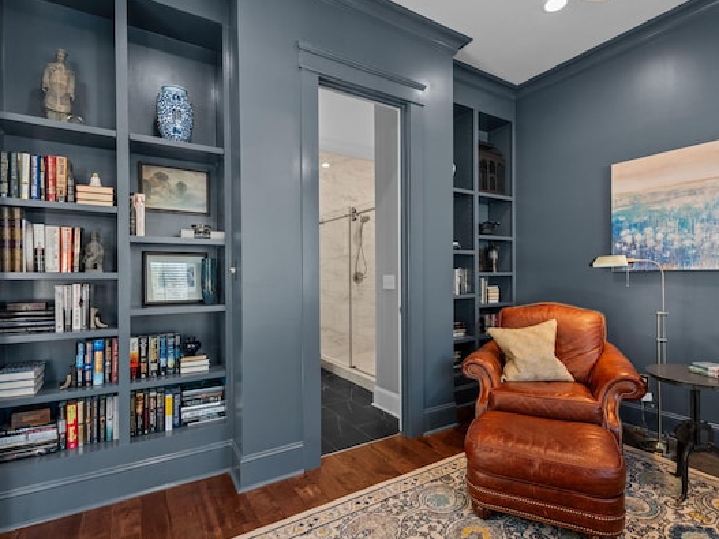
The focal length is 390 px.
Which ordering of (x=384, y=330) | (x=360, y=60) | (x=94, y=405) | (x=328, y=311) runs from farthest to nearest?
(x=328, y=311) → (x=384, y=330) → (x=360, y=60) → (x=94, y=405)

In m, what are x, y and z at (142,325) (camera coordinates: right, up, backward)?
(-1.36, -0.35, -2.54)

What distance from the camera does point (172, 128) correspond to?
242 cm

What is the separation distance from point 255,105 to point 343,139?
2.70 metres

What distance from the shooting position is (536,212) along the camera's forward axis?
12.3 ft

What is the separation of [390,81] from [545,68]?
171cm

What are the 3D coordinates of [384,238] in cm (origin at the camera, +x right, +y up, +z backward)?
(22, 27, -344)

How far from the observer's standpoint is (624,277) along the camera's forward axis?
3088 millimetres

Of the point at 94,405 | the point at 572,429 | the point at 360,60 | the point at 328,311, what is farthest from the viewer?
the point at 328,311

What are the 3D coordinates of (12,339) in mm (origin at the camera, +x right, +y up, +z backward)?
(-1695, -343, -2003)

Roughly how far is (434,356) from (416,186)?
1314 mm

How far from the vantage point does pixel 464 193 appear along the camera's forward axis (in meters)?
3.54

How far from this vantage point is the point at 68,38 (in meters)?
2.37

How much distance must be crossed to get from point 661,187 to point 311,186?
99.5 inches

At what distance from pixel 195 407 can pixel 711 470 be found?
317 centimetres

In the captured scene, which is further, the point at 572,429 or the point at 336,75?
the point at 336,75

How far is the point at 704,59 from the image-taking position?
2.64 meters

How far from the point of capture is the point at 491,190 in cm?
385

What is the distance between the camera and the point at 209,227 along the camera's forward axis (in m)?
2.66

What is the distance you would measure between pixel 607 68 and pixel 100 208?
12.6 feet

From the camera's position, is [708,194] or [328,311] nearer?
[708,194]

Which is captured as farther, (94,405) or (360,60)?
(360,60)

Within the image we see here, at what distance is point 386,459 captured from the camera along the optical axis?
2.58 meters
